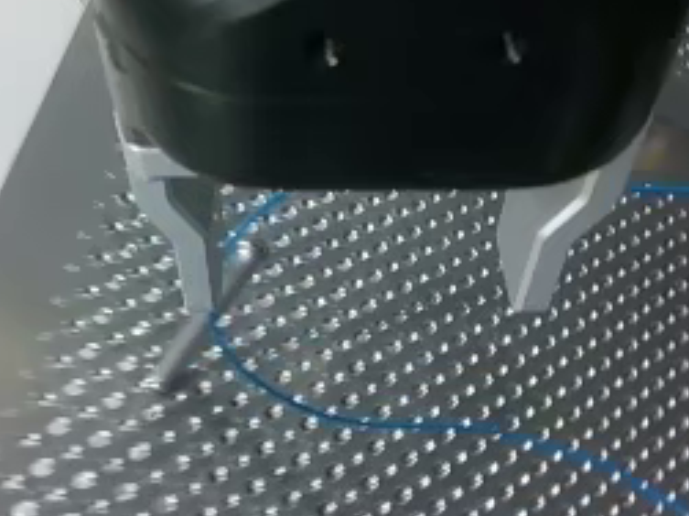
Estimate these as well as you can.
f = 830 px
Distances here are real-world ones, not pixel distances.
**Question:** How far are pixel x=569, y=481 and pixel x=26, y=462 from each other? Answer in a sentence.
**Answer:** Taking depth into account, pixel x=569, y=481 and pixel x=26, y=462 are 299 mm apart.

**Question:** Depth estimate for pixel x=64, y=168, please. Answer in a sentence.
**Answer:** In camera coordinates, pixel x=64, y=168 has a depth of 447 mm.

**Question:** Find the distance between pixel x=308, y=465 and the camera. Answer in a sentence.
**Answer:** Pixel x=308, y=465 has a depth from the camera of 431 mm.

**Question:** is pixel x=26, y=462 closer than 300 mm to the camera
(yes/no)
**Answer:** No

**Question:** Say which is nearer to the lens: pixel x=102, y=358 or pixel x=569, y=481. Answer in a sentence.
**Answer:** Of pixel x=102, y=358 and pixel x=569, y=481, the lower depth value goes to pixel x=102, y=358.

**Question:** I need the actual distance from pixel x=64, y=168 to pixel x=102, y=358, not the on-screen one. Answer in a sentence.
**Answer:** The distance from pixel x=64, y=168 to pixel x=102, y=358 is 110 mm.

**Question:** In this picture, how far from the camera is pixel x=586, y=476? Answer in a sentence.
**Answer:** The scene depth at pixel x=586, y=476 is 494 mm.

